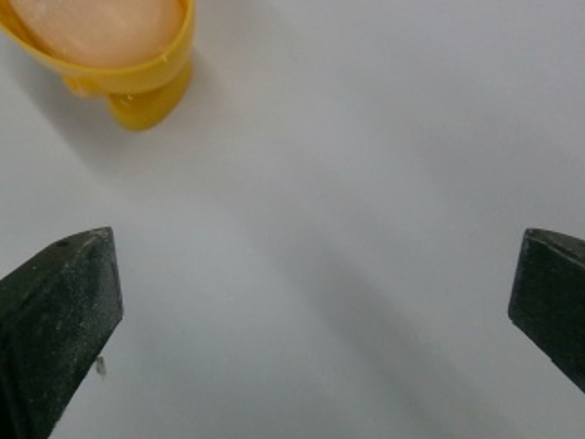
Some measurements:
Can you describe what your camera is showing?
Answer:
I see a pale, mostly bare surface with a yellow object holding something pinkish partly in view at the upper left, and two dark gripper fingers at the lower left and right edges.
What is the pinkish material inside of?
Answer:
It is inside the yellow object.
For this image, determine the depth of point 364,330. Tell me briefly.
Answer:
Maybe 15.5 centimetres.
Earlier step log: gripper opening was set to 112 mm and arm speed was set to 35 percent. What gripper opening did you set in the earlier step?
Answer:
112 mm
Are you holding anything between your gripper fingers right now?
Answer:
No, nothing.
